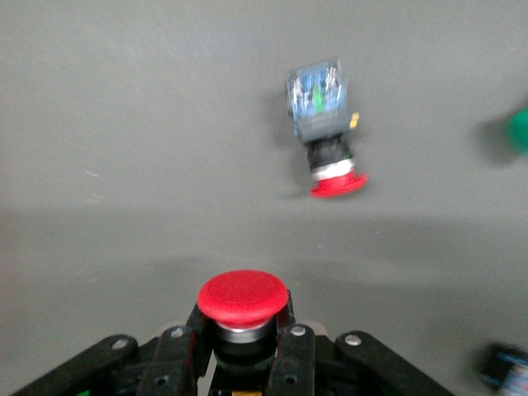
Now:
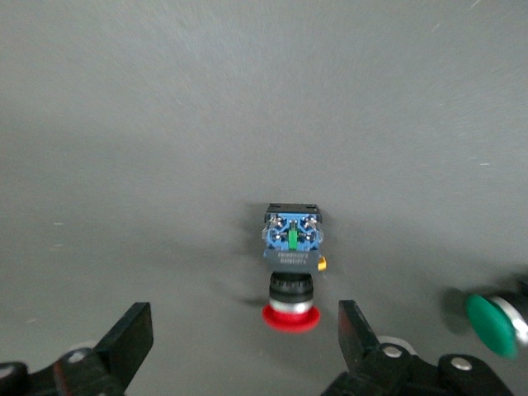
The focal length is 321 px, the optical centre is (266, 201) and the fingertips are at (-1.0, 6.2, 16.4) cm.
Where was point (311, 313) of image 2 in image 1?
[356, 173]
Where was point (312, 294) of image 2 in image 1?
[350, 153]
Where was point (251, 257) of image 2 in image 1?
[284, 150]
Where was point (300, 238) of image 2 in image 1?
[325, 100]
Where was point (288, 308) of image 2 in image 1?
[333, 170]
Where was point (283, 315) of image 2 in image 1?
[330, 181]
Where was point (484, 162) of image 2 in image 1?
out of view
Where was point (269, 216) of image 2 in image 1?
[289, 87]
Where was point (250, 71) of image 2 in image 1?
out of view
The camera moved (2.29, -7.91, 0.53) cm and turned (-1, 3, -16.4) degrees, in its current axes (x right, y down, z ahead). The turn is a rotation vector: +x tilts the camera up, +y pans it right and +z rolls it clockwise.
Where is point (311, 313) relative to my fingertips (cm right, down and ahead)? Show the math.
Same point in image 1: (356, 173)
Lens distortion: small
Corrected for the turn = (356, 173) rotated by (1, -3, 16.4) degrees = (343, 192)
Disparity in y = 192 - 313 = -121 px
Pixels from centre = 192 - 201 = -9 px
Depth = (focal length * move down - pixels from centre * move ahead) / disparity = (321 * (-7.91) - (-9) * 0.53) / (-121) = (-2539.11 - (-4.77)) / (-121) = -2534.34 / (-121) = 20.9 cm
Right of the camera = (x - centre x) * depth / focal length = (311 - 266) * 20.9 / 321 = 2.9 cm
Down from the camera = (y - centre y) * depth / focal length = (313 - 201) * 20.9 / 321 = 7.3 cm
Offset = (right, down, depth) - fingertips = (2.9, 7.3, 20.9) - (-1.0, 6.2, 16.4) = (3.9, 1.1, 4.5) cm
Is that point where the fingertips would close? no
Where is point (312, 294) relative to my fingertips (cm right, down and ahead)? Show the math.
Same point in image 1: (350, 153)
Lens distortion: small
Corrected for the turn = (350, 153) rotated by (1, -3, 16.4) degrees = (343, 171)
Disparity in y = 171 - 294 = -123 px
Pixels from centre = 171 - 201 = -30 px
Depth = (focal length * move down - pixels from centre * move ahead) / disparity = (321 * (-7.91) - (-30) * 0.53) / (-123) = (-2539.11 - (-15.9)) / (-123) = -2523.21 / (-123) = 20.5 cm
Right of the camera = (x - centre x) * depth / focal length = (312 - 266) * 20.5 / 321 = 2.9 cm
Down from the camera = (y - centre y) * depth / focal length = (294 - 201) * 20.5 / 321 = 5.9 cm
Offset = (right, down, depth) - fingertips = (2.9, 5.9, 20.5) - (-1.0, 6.2, 16.4) = (3.9, -0.3, 4.1) cm
Is that point where the fingertips would close? no
